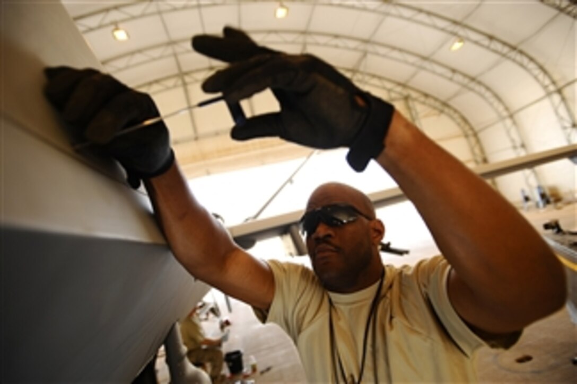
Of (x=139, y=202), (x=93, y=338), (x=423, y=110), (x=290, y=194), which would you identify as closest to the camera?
(x=93, y=338)

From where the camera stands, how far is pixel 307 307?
5.28ft

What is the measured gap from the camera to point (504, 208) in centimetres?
94

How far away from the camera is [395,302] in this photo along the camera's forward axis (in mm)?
1462

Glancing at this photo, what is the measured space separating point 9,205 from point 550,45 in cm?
1593

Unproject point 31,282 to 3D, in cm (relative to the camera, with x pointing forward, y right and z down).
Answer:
(49, -39, 14)

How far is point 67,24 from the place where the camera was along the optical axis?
895 millimetres

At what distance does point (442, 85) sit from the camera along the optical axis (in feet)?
52.4

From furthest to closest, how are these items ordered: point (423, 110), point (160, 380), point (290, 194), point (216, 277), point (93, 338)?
point (423, 110)
point (290, 194)
point (160, 380)
point (216, 277)
point (93, 338)

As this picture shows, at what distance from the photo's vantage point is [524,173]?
1594 cm

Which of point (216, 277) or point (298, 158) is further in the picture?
point (298, 158)

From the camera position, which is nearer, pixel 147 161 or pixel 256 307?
pixel 147 161

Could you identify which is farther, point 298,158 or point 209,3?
point 298,158

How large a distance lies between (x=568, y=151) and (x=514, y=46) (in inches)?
427

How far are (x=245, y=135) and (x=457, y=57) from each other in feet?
51.4

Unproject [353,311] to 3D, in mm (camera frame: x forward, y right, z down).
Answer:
(1545, 312, 576)

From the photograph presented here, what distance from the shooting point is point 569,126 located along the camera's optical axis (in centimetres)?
1281

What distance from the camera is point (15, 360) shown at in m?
0.55

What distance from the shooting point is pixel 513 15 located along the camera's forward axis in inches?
437

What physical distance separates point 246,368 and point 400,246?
965 centimetres

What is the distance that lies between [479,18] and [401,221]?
1039 centimetres

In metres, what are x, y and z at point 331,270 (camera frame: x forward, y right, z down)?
(1.54, 0.21, 0.38)

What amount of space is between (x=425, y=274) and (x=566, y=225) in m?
10.6
